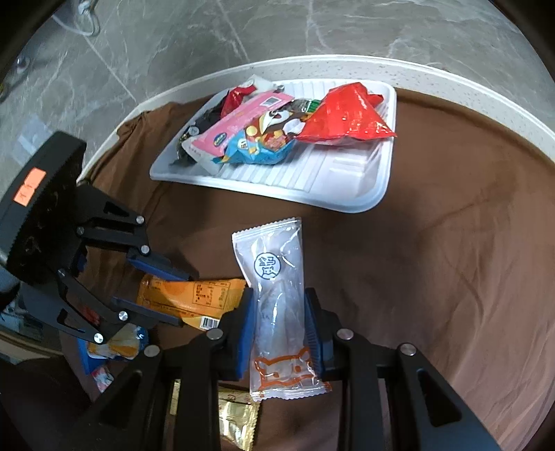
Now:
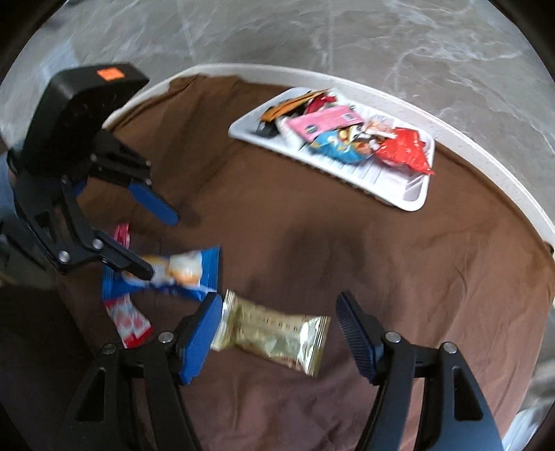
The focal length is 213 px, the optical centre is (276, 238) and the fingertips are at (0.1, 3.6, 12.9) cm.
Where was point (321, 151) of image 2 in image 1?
[241, 162]
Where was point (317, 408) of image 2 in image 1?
out of view
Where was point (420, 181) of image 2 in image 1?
[378, 153]
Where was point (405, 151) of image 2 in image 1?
[341, 118]
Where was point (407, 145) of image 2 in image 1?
[342, 110]
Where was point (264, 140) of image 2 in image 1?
[182, 172]
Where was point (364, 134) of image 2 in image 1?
[277, 118]
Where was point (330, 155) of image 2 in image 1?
[251, 162]
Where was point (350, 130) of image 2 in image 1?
[261, 120]
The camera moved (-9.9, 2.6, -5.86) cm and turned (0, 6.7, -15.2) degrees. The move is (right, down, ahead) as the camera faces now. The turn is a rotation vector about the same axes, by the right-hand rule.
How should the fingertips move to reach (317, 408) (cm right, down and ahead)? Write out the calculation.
Match in image 1: out of view, so can't triangulate
Estimated depth ≈ 14.5 cm
Right of the camera ≈ 3.7 cm
Down from the camera ≈ 15.4 cm
From the fingertips = (right, down, depth) - fingertips = (3.7, 15.4, 14.5) - (0.1, 3.6, 12.9) = (3.6, 11.8, 1.6) cm
Would closing now pinch that exact spot? no
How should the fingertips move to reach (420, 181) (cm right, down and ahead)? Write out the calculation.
Match in image 1: (378, 153)
Lens distortion: too large to triangulate
Estimated depth ≈ 21.1 cm
Right of the camera ≈ 17.7 cm
Down from the camera ≈ -7.1 cm
From the fingertips = (right, down, depth) - fingertips = (17.7, -7.1, 21.1) - (0.1, 3.6, 12.9) = (17.6, -10.7, 8.2) cm
Would closing now pinch that exact spot? no
